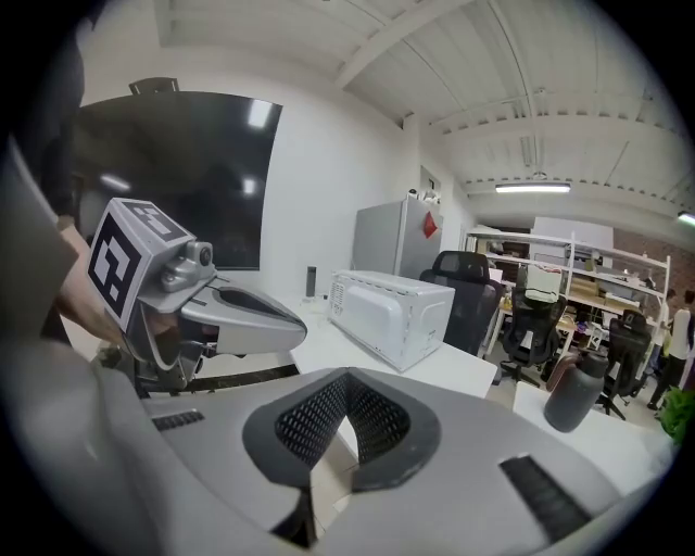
viewer distance to the spot at pixel (x=275, y=134): 48.1 centimeters.
viewer distance to the spot at pixel (x=432, y=293): 45.1 centimeters.
viewer distance to the spot at pixel (x=265, y=153): 48.7 centimeters.
viewer distance to the spot at pixel (x=476, y=231): 270.4 centimeters.
viewer distance to the spot at pixel (x=376, y=153): 137.1 centimeters.
viewer distance to the spot at pixel (x=382, y=144): 139.6 centimeters.
